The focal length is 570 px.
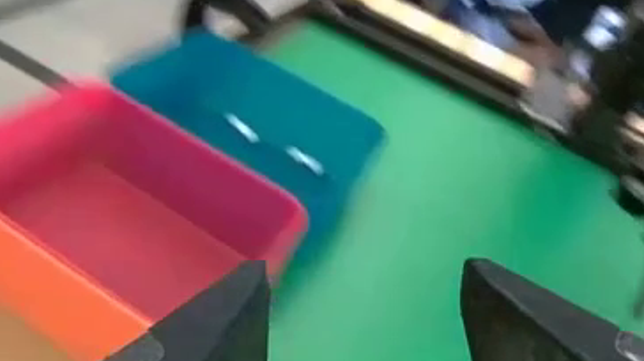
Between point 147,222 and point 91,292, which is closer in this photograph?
point 91,292

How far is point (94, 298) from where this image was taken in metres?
0.272

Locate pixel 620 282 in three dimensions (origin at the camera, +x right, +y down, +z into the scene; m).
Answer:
(0.263, 0.090, 0.507)

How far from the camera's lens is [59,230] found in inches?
14.51

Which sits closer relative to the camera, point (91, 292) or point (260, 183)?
point (91, 292)

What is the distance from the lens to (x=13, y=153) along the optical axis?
35.1cm

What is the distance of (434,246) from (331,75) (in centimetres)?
24.8

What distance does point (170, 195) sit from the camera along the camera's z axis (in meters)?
0.404

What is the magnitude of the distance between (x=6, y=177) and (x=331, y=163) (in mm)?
244

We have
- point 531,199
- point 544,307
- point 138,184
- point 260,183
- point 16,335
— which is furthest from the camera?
point 531,199

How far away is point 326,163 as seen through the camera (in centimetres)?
48.6

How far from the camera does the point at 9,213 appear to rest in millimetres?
366

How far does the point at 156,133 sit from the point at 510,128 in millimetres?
428

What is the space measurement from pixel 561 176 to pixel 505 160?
2.67 inches

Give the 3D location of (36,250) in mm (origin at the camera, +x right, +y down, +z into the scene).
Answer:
(-140, 34, 276)

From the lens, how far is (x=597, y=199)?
1.977ft

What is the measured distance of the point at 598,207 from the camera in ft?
1.928

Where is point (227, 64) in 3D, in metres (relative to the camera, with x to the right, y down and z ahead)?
(-0.080, -0.098, 0.484)

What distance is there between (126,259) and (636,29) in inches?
21.18

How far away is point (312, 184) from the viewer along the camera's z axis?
18.76 inches

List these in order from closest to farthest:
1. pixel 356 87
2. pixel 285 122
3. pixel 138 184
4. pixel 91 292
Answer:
pixel 91 292, pixel 138 184, pixel 285 122, pixel 356 87

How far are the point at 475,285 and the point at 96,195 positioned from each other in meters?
0.351
